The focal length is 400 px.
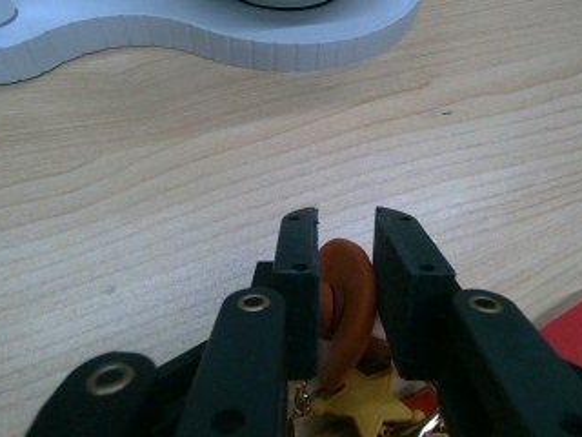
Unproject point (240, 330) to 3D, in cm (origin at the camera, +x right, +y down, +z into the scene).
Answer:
(-0.8, 1.9, 6.8)

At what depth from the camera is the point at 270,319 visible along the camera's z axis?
7.1 centimetres

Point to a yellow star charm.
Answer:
[368,401]

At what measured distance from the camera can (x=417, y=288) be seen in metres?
0.08

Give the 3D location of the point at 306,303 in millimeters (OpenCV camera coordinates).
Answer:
(3, 18, 83)

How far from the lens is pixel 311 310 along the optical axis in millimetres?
83

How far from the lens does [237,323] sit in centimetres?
7.0

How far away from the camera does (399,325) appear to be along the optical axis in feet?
0.28

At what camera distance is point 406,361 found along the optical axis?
84 millimetres

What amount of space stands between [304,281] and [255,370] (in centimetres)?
2.6

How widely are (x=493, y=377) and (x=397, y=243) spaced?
0.04 m

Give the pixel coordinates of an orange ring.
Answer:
[346, 292]

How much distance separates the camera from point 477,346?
6.2 cm

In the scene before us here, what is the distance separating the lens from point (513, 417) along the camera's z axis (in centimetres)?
5.0

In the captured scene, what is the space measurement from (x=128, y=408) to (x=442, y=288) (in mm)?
60
